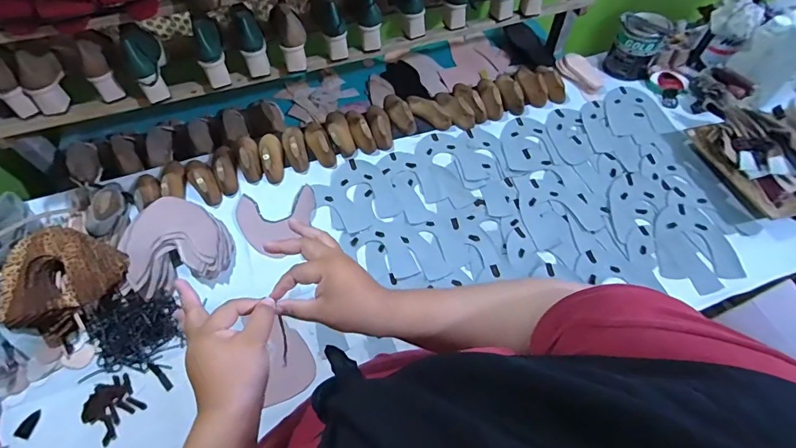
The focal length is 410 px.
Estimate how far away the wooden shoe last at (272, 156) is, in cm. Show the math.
Endpoints: (267, 134), (277, 183)
Actual size: about 11.6 cm
Size in the image = sqrt((277 - 267)^2 + (183 - 134)^2) = 50 px
Depth = focal length * actual size / size in the image = 410 * 11.6 / 50 = 95.1 cm
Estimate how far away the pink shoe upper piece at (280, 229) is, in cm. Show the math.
Endpoints: (235, 210), (315, 210)
Actual size: about 17.0 cm
Size in the image = 315 - 235 = 80 px
Depth = focal length * actual size / size in the image = 410 * 17.0 / 80 = 87.1 cm
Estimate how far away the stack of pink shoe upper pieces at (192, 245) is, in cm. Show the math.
Endpoints: (117, 247), (235, 247)
Actual size: about 23.5 cm
Size in the image = 235 - 117 = 118 px
Depth = focal length * actual size / size in the image = 410 * 23.5 / 118 = 81.7 cm
